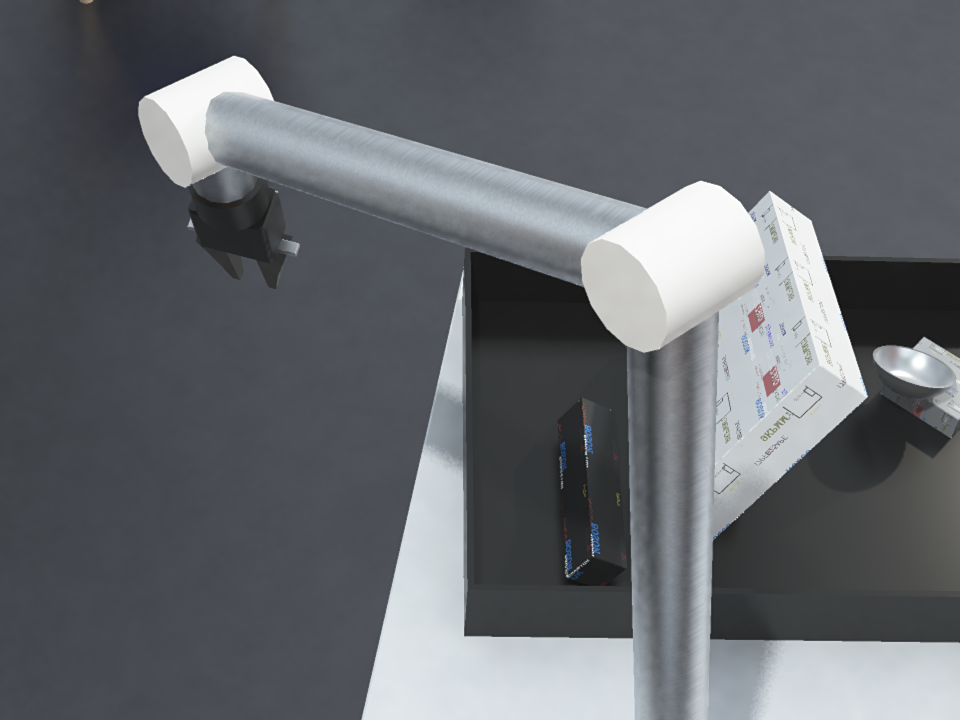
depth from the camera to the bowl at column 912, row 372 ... 1.61 metres.
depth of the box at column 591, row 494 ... 1.47 metres.
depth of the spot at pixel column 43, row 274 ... 2.73 metres.
